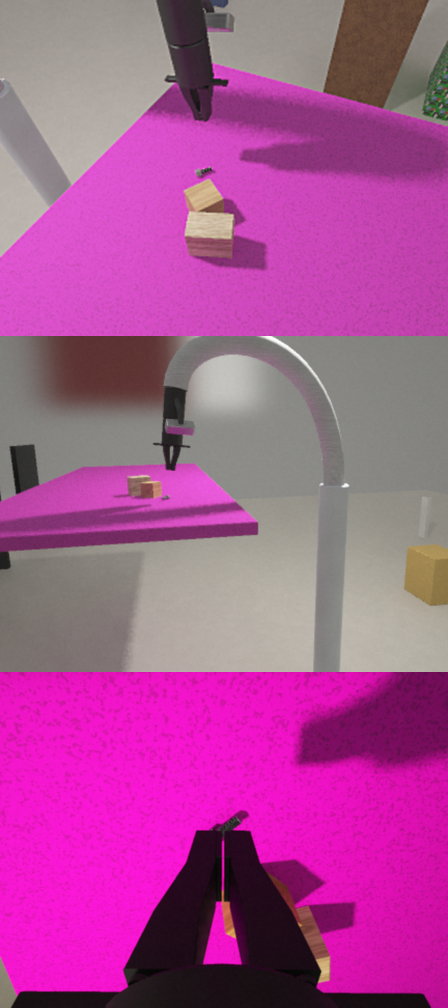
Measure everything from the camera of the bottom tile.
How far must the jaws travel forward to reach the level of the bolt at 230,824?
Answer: To be level with the bolt at 230,824, the gripper must still advance 8.3cm.
